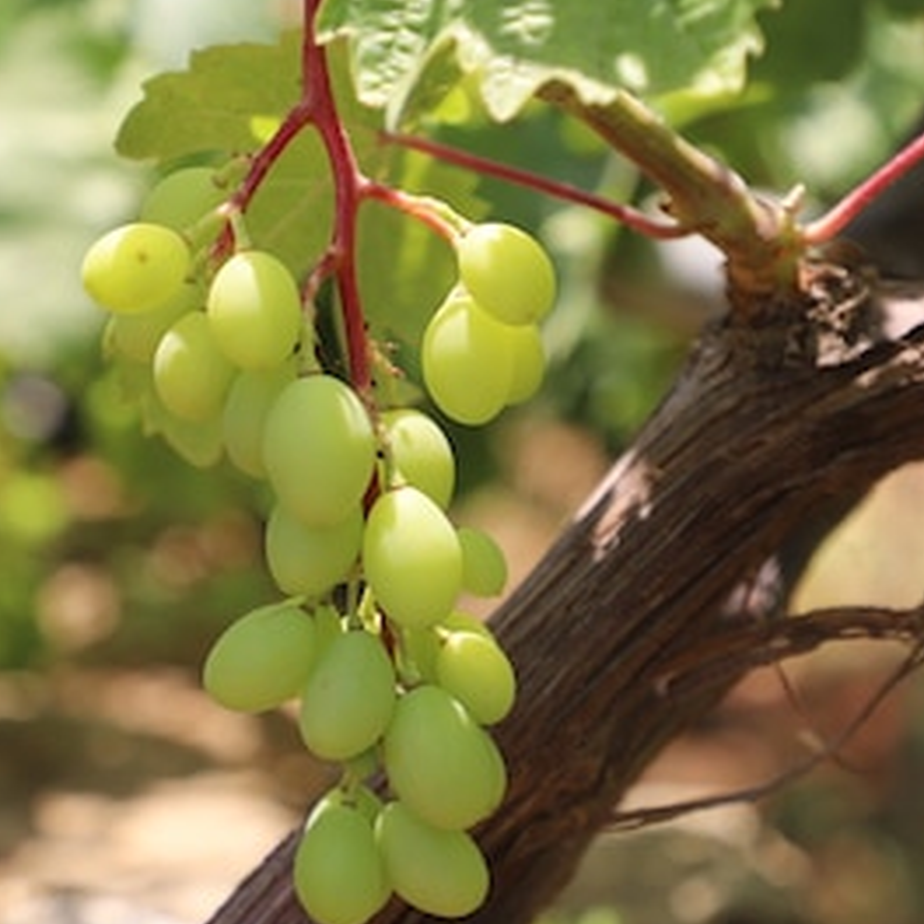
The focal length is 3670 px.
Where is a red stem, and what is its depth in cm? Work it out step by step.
Location: (540, 187)
Endpoints: (383, 131), (687, 232)
Apparent span = √((687 - 383)² + (232 - 131)²) = 320 px
True span ≈ 5.4 cm
Depth = focal length × true span / apparent span = 3670 × 5.4 / 320 = 61.9 cm
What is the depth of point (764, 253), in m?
0.63
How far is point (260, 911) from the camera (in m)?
0.66
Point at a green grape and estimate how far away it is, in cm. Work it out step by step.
Location: (320, 449)
Endpoints: (316, 376), (320, 523)
Apparent span = √((320 - 316)² + (523 - 376)²) = 147 px
True span ≈ 2.2 cm
Depth = focal length × true span / apparent span = 3670 × 2.2 / 147 = 54.9 cm
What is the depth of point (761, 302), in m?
0.64
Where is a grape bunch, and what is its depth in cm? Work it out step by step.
Location: (341, 526)
Endpoints: (208, 169), (446, 911)
Apparent span = √((446 - 208)² + (911 - 169)²) = 779 px
True span ≈ 12.3 cm
Depth = focal length × true span / apparent span = 3670 × 12.3 / 779 = 57.9 cm
